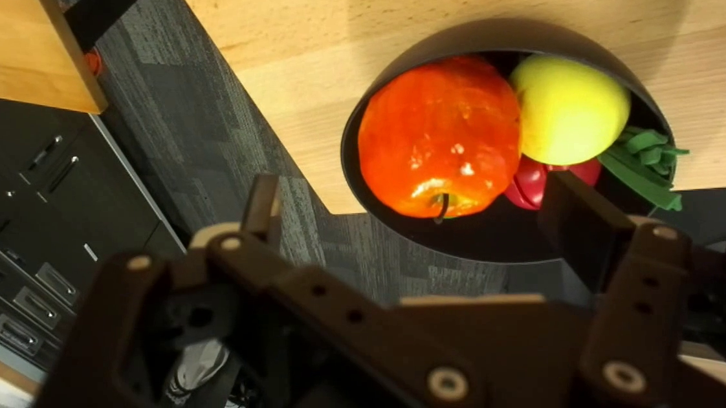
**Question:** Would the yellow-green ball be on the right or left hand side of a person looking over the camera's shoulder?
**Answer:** Right

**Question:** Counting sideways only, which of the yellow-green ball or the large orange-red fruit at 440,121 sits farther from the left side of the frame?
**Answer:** The yellow-green ball

